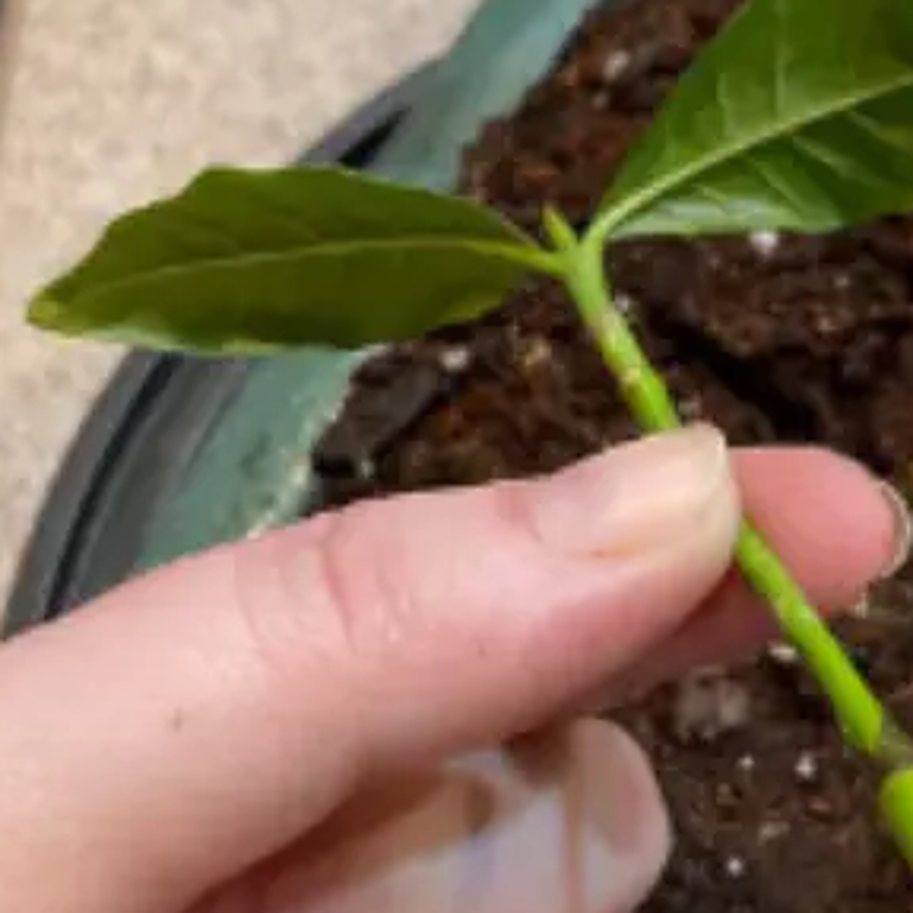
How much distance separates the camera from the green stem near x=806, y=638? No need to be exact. 25 cm
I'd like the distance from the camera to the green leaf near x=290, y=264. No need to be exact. 25 cm
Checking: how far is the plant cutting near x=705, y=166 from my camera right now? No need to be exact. 26 cm
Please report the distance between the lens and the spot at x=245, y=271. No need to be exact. 25 cm
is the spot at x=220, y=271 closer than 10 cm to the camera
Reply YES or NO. NO
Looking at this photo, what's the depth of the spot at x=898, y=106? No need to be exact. 26 cm
